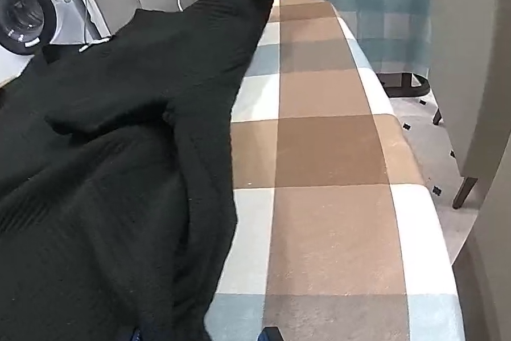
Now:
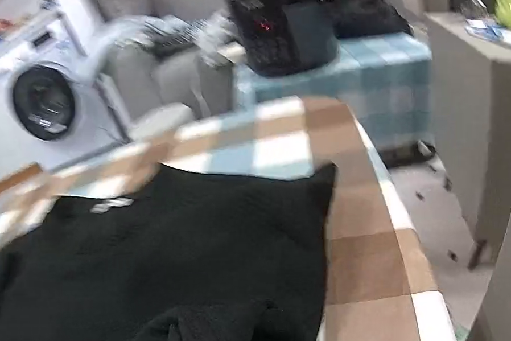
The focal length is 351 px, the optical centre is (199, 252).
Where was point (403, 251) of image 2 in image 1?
[382, 138]
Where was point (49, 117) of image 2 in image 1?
[25, 32]
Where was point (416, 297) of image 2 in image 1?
[396, 188]
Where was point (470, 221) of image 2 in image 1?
[459, 157]
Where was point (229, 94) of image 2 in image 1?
hidden
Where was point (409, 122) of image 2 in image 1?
[402, 51]
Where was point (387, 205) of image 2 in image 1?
[365, 90]
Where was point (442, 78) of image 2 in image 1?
[442, 6]
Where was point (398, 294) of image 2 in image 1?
[373, 182]
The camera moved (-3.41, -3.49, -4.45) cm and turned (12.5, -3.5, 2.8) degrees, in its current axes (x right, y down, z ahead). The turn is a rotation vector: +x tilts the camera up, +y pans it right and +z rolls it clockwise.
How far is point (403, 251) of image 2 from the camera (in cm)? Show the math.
Match in image 1: (382, 138)
Lens distortion: too large to triangulate
Estimated depth: about 24.0 cm
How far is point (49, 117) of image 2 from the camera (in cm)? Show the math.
Match in image 1: (25, 32)
Lens distortion: too large to triangulate
Estimated depth: about 194.5 cm
